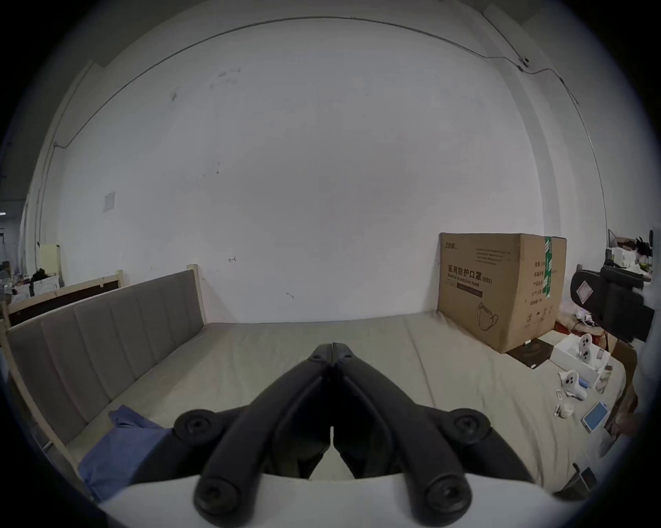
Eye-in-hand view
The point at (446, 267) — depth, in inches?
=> 41.3 in
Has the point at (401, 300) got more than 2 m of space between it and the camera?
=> no
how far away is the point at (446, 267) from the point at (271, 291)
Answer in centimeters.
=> 104.7 cm
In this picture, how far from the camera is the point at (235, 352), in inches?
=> 29.6 in
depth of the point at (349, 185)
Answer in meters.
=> 1.029 m
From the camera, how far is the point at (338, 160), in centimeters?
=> 100.5 cm
